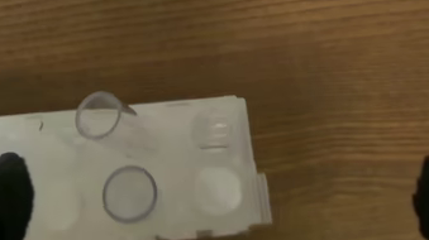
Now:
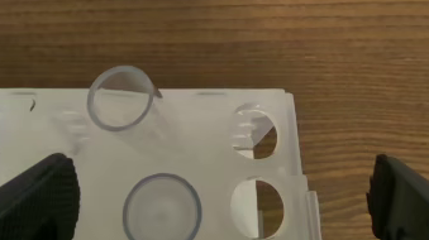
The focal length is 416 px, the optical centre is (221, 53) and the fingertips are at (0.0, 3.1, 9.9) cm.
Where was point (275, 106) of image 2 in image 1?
[230, 110]
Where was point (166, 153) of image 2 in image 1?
[140, 152]
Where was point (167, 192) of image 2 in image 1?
[133, 179]
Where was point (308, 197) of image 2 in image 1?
[258, 178]
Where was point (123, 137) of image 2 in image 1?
[103, 143]
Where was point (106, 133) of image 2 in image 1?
[91, 141]
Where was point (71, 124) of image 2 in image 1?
[74, 137]
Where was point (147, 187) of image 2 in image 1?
[119, 176]
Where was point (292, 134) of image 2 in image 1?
[244, 131]
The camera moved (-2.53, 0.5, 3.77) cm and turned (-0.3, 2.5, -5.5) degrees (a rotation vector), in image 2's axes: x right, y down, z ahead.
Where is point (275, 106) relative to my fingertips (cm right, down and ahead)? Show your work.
In image 1: (230, 110)
Lens distortion: small
With the camera's turn undone = (230, 110) rotated by (0.3, -2.5, 5.5) degrees = (206, 108)
Parallax in x = 206 - 275 = -69 px
Pixels from centre = 206 - 221 = -15 px
Depth = (focal length * move right - pixels from centre * move ahead) / parallax = (416 * (-2.53) - (-15) * 3.77) / (-69) = (-1052.48 - (-56.55)) / (-69) = -995.93 / (-69) = 14.4 cm
Right of the camera = (x - centre x) * depth / focal length = (275 - 221) * 14.4 / 416 = 1.9 cm
Down from the camera = (y - centre y) * depth / focal length = (106 - 53) * 14.4 / 416 = 1.8 cm
From the fingertips = (right, down, depth) - fingertips = (1.9, 1.8, 14.4) - (0.0, 3.1, 9.9) = (1.9, -1.3, 4.5) cm
Would the fingertips close on that exact spot? no
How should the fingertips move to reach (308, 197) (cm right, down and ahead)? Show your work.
In image 1: (258, 178)
Lens distortion: small
With the camera's turn undone = (258, 178) rotated by (0.3, -2.5, 5.5) degrees = (228, 177)
Parallax in x = 228 - 308 = -80 px
Pixels from centre = 228 - 221 = 7 px
Depth = (focal length * move right - pixels from centre * move ahead) / parallax = (416 * (-2.53) - 7 * 3.77) / (-80) = (-1052.48 - 26.39) / (-80) = -1078.87 / (-80) = 13.5 cm
Right of the camera = (x - centre x) * depth / focal length = (308 - 221) * 13.5 / 416 = 2.8 cm
Down from the camera = (y - centre y) * depth / focal length = (197 - 53) * 13.5 / 416 = 4.7 cm
From the fingertips = (right, down, depth) - fingertips = (2.8, 4.7, 13.5) - (0.0, 3.1, 9.9) = (2.8, 1.6, 3.6) cm
Would the fingertips close on that exact spot? no
